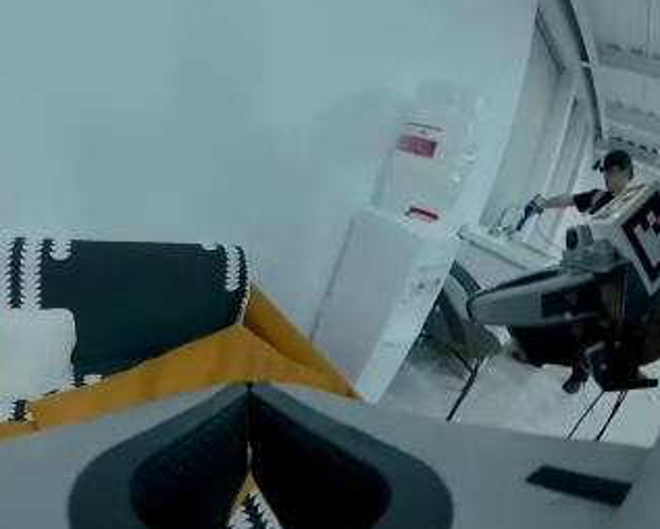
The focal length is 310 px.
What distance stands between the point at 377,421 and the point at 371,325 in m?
1.087

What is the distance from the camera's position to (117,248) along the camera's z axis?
65.7 centimetres

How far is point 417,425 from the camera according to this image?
79 mm

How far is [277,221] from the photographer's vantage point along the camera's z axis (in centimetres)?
99.3

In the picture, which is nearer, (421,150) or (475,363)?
(421,150)

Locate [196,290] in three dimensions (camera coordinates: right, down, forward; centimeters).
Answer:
(-35.6, 7.7, 80.0)

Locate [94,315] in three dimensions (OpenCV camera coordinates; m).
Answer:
(-0.554, 0.140, 0.618)

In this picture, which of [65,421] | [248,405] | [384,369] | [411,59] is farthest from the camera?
[384,369]

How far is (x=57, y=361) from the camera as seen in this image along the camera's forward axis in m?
0.528

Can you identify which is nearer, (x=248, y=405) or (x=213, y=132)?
(x=248, y=405)

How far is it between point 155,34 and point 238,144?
353 mm

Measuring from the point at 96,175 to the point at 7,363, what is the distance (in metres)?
0.480

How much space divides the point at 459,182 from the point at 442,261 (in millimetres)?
279

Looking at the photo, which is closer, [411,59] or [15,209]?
[15,209]

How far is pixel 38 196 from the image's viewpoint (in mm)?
498

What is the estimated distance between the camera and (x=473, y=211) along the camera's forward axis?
6.443ft

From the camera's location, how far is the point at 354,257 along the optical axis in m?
1.186

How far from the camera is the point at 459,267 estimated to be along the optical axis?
1.815 metres

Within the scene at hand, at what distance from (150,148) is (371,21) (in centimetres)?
81.3

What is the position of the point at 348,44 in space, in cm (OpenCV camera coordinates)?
(9.1, -67.4, 85.9)

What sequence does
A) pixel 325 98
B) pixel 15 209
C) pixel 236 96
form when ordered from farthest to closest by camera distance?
pixel 325 98 → pixel 236 96 → pixel 15 209

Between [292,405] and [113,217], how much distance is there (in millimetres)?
766

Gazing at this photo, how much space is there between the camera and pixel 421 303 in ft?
3.936
